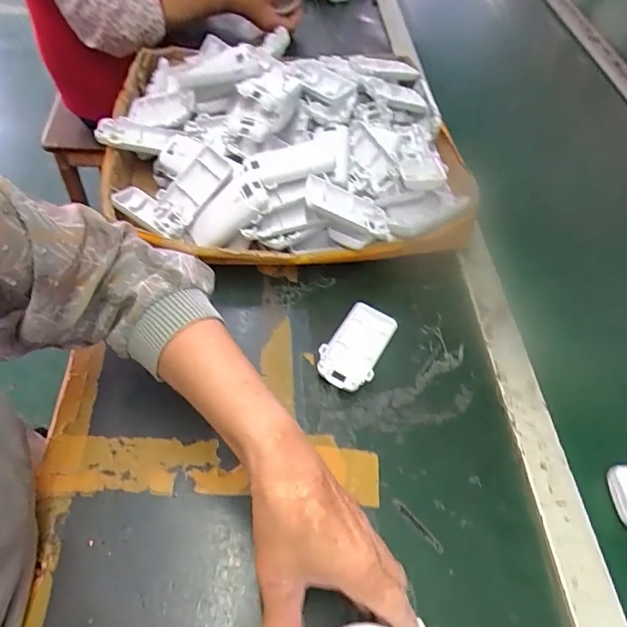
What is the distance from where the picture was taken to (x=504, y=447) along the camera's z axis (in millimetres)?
430

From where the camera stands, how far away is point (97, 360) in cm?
43.2

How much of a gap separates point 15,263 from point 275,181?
26.3 cm

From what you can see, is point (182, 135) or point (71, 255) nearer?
point (71, 255)

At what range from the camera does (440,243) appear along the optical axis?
51.7 cm

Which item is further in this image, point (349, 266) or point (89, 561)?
point (349, 266)

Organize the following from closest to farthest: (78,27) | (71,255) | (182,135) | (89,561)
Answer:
(71,255), (89,561), (182,135), (78,27)

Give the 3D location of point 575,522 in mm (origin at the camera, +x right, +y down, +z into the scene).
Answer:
(212, 169, 391)

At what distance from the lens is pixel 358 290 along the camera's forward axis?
0.515m

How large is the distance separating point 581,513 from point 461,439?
10.7cm

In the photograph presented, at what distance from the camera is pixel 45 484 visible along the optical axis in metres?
0.371

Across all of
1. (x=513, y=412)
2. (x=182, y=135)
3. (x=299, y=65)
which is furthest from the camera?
(x=299, y=65)

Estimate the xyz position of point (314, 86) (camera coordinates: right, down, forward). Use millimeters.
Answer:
(1, -276, 586)

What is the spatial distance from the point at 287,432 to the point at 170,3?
781 mm

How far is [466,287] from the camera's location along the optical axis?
1.715 ft

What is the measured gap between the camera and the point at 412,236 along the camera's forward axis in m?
0.508

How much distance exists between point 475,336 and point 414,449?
0.480 feet

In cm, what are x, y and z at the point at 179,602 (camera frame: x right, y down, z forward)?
(-9.4, 20.2, 33.8)

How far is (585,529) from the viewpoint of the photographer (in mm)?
387

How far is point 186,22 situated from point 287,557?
0.843 m

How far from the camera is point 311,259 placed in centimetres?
50.9

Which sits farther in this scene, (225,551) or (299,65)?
(299,65)

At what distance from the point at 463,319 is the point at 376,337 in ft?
0.330
